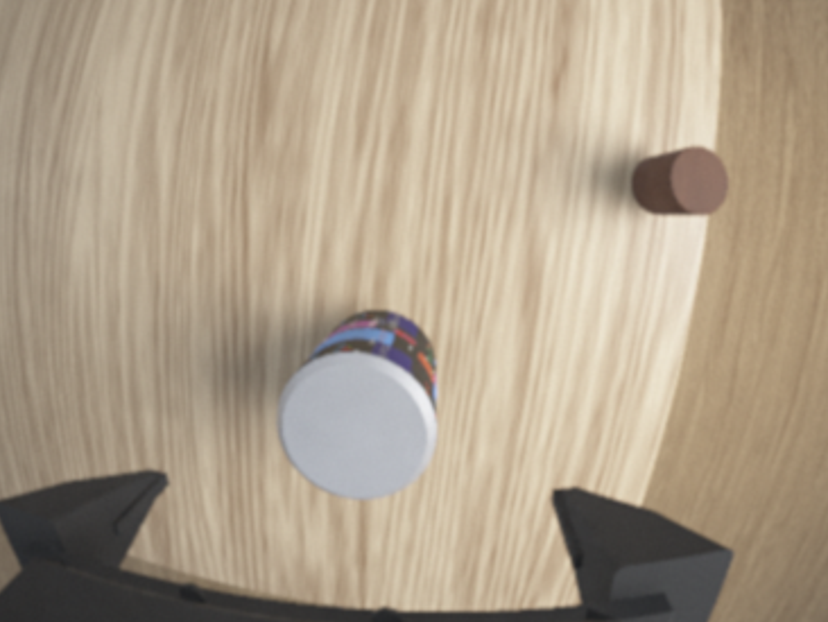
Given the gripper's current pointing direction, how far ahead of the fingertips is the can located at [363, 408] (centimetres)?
9.0 cm

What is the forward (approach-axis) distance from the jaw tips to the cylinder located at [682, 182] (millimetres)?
150 mm

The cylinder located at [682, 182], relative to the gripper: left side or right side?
right

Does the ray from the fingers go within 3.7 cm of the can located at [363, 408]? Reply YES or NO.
YES

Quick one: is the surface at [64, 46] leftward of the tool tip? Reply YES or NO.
YES

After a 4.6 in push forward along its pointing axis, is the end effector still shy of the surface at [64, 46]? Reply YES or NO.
YES

